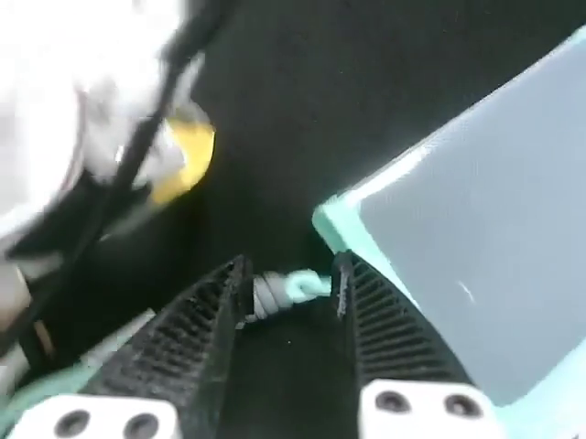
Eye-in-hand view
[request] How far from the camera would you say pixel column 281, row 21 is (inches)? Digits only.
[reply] 9
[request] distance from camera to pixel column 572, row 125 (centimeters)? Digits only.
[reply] 20
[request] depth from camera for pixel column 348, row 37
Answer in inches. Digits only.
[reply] 8
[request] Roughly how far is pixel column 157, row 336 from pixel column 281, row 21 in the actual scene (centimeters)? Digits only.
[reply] 18
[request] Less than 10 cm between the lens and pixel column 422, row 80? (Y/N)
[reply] N
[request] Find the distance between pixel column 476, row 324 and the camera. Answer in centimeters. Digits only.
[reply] 18
